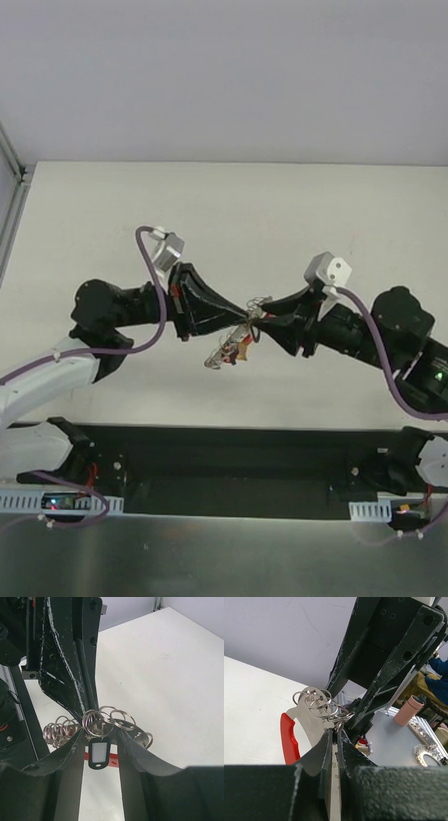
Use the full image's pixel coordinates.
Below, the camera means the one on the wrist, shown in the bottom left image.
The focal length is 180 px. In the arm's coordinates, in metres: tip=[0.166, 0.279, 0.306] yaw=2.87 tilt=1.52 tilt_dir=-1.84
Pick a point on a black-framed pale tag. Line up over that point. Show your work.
Black-framed pale tag: at (98, 755)
Spot straight below the gripper: (102, 741)
Offset right in the picture: about -0.004 m
Offset up in the picture: about -0.006 m
Picture right, in the arm's axes = (cos(yaw), sin(yaw)) = (cos(2.87), sin(2.87)) = (-0.963, 0.268)
Picture up, in the arm's axes = (-sin(yaw), cos(yaw)) = (-0.268, -0.963)
Move = offset right * picture right + offset up * picture up = -0.004 * (-0.963, 0.268) + (-0.006) * (-0.268, -0.963) = (0.005, 0.005) m
Goal = tip + move = (0.166, 0.279) + (0.005, 0.005) = (0.171, 0.284) m
Length of the move = sqrt(0.005^2 + 0.005^2) = 0.007 m
Lined up before the move (within 0.02 m)? 0.007 < 0.02, so yes
